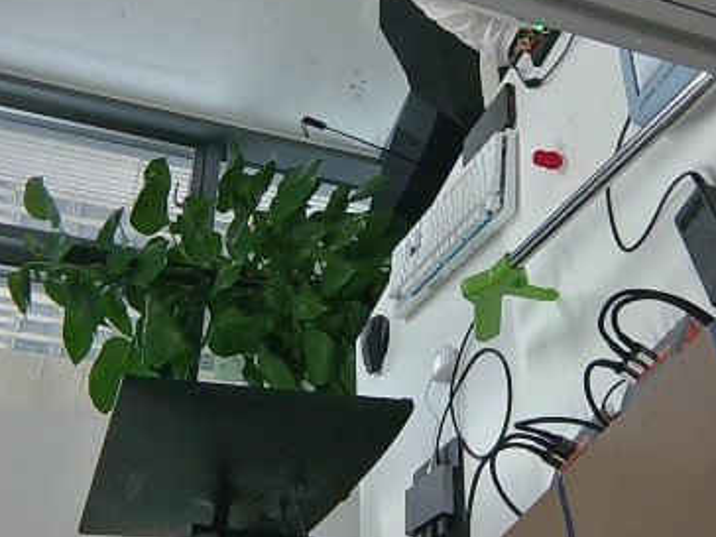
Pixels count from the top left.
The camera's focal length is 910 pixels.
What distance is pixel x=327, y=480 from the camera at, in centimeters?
116.1
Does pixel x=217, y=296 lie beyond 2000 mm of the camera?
Yep
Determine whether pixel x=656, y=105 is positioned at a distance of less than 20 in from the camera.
Nope
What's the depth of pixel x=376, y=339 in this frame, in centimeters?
164.4
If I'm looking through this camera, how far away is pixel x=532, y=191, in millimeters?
1141
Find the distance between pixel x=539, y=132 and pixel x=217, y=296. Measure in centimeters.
200.7
